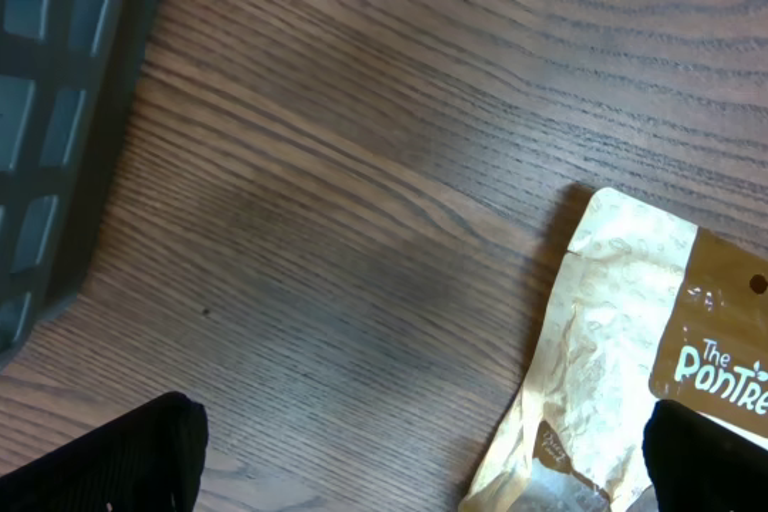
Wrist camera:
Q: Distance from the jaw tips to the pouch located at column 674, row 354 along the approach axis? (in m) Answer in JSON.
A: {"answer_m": 0.068}
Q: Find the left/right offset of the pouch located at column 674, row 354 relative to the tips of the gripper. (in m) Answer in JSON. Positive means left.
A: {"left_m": -0.096}
